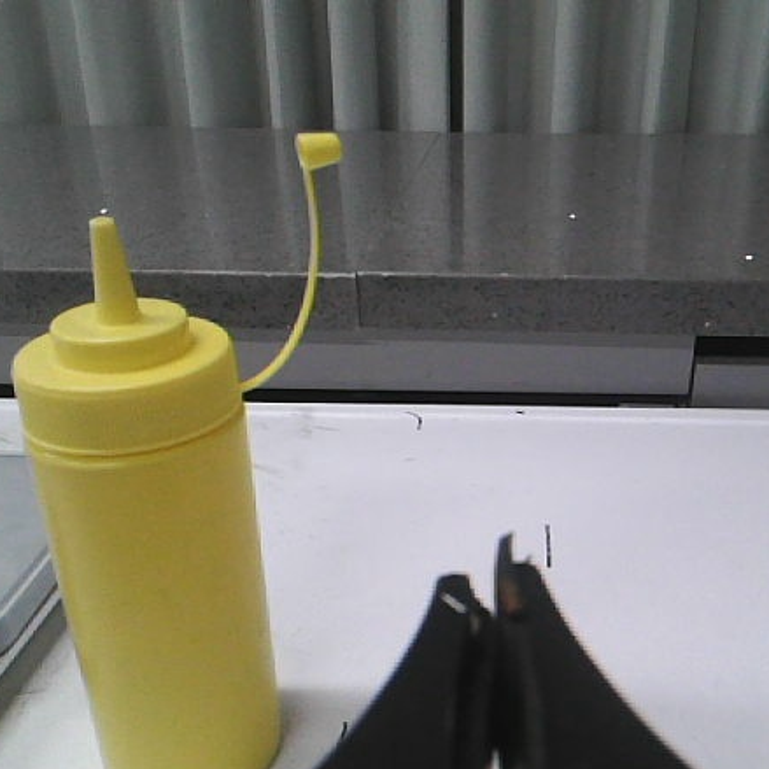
Does the bottle at (148, 578) lie closer than 5 in to the tips of the claw? True or false? false
